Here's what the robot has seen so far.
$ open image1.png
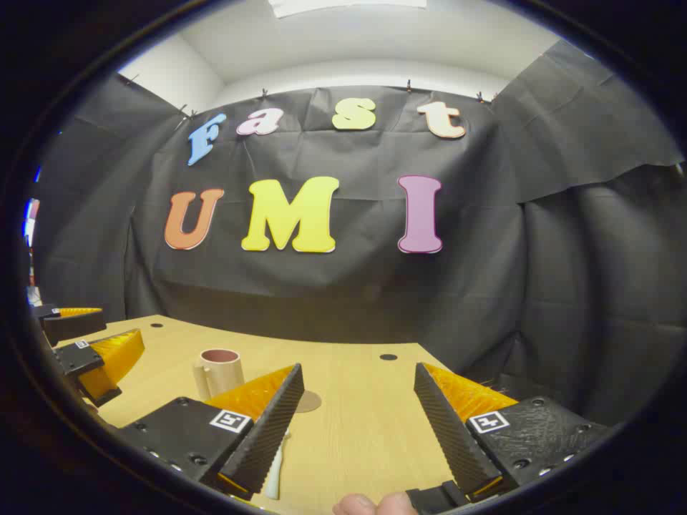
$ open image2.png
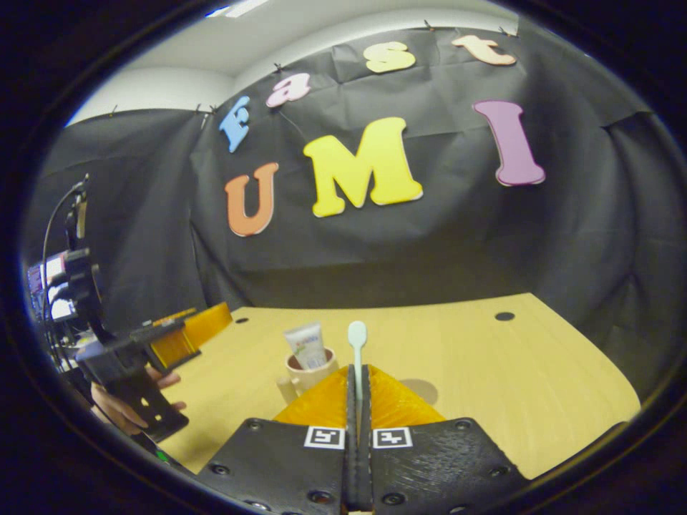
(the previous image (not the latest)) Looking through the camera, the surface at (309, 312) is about 78 centimeters away.
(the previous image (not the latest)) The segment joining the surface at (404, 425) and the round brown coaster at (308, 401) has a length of 19 centimeters.
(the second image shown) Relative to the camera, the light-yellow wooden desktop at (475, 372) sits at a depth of 30 centimeters.
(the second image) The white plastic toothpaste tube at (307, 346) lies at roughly 27 centimeters from the camera.
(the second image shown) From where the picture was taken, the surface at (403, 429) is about 6 centimeters away.
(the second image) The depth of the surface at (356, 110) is 66 centimeters.
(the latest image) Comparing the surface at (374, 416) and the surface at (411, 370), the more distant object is the surface at (411, 370).
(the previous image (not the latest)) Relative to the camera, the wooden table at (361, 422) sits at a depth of 30 centimeters.
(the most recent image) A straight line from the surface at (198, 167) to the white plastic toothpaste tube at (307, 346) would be 143 centimeters long.
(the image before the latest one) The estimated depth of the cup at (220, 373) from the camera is 30 centimeters.
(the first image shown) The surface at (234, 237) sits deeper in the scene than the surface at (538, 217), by 24 centimeters.
